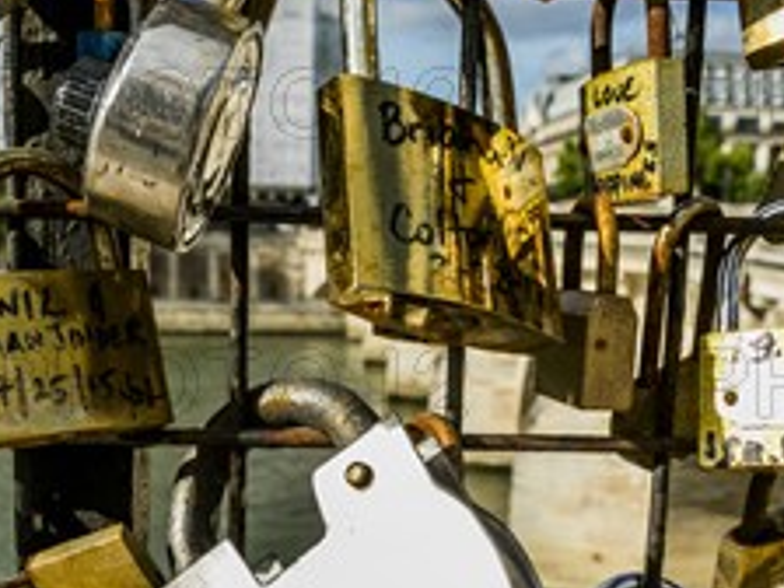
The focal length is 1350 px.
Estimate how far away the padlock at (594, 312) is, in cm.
34.9
